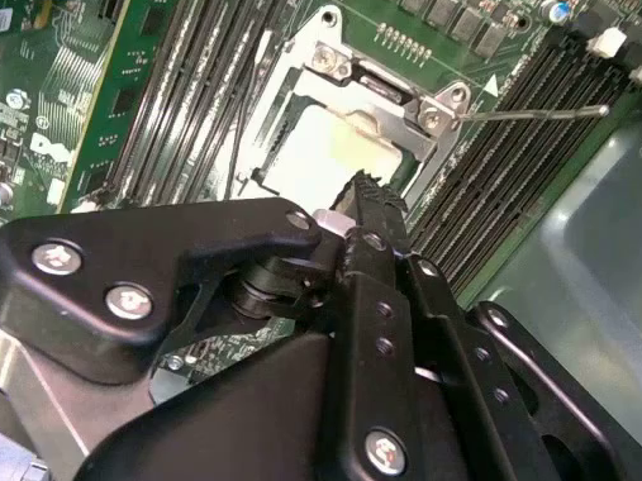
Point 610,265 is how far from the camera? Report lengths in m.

0.173 metres.

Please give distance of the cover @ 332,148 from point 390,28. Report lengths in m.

0.048 metres.

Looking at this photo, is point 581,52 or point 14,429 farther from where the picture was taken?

Point 581,52.

